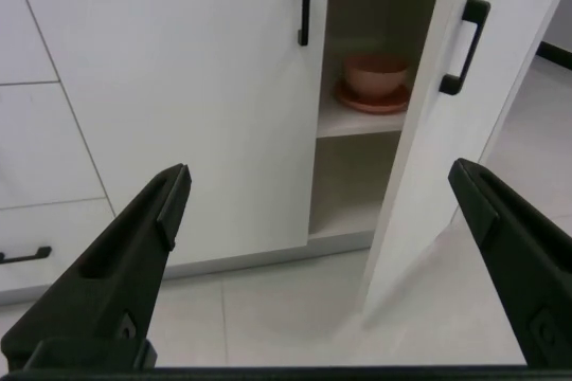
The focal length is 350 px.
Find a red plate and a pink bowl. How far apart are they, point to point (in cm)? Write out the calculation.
Red plate: pixel (393, 104), depth ≈ 72.0 cm
Pink bowl: pixel (367, 83), depth ≈ 70.5 cm
Gap in the image plane ≈ 7.0 cm
Depth gap = 72.0 - 70.5 = 1.5 cm
Total distance = √(gap in the image plane² + depth gap²) = √(7.0² + 1.5²) = 7.2 cm
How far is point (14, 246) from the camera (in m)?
0.642
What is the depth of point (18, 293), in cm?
75.8
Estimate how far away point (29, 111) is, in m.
0.504
